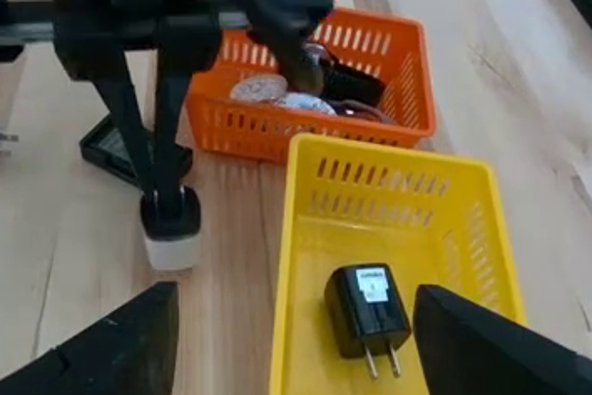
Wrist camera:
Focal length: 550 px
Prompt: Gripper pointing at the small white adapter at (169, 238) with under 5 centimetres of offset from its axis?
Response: no

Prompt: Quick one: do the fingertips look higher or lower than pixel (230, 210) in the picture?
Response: lower

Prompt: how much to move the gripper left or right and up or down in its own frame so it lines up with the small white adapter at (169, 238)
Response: 5.0 centimetres to the left; 5.2 centimetres down

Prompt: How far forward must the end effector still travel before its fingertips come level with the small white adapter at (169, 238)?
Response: 15.5 centimetres

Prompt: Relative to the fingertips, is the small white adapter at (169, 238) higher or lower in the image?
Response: higher

